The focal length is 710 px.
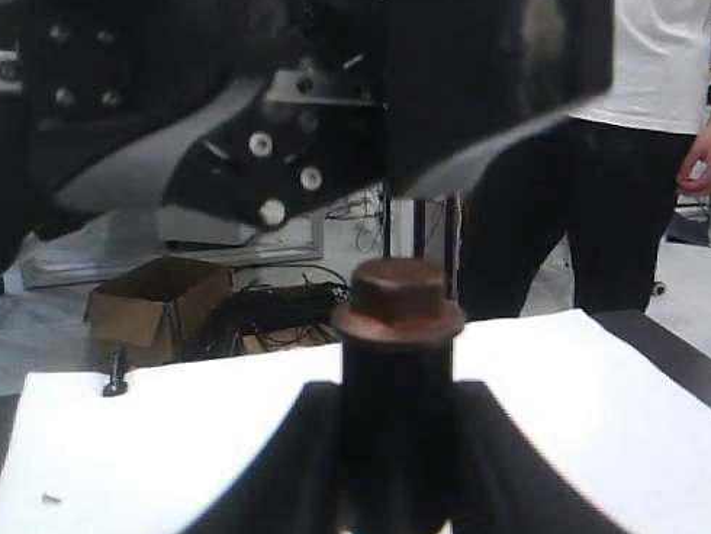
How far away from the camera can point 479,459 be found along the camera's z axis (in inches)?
3.63

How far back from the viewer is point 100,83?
0.15 m

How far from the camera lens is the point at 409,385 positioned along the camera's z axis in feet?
0.34

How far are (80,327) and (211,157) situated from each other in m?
2.45

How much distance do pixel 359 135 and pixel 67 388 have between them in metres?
0.61

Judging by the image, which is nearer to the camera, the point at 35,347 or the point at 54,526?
the point at 54,526

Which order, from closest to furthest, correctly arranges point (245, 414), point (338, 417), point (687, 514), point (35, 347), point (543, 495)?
1. point (543, 495)
2. point (338, 417)
3. point (687, 514)
4. point (245, 414)
5. point (35, 347)

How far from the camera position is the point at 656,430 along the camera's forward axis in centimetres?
61.1

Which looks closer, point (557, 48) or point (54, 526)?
point (557, 48)

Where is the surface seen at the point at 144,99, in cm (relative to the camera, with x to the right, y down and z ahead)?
(-4.2, -3.3, 14.3)

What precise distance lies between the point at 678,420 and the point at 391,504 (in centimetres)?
59.5

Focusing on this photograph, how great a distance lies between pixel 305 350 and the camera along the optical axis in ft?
2.53

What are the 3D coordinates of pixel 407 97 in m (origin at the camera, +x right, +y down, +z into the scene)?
(0.012, -0.039, 0.161)

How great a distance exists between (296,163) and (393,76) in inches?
1.42

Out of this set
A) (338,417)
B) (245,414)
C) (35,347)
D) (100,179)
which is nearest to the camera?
(338,417)

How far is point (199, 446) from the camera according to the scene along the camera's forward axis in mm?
612

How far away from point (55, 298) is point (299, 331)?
1.16m

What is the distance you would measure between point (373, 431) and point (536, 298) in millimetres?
2661

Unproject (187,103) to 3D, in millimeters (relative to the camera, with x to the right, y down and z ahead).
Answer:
(-31, -30, 131)

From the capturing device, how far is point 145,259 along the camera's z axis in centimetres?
294.6

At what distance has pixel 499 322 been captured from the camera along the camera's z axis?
2.679 ft

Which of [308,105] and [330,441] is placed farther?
[308,105]

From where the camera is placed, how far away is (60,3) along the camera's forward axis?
0.14m
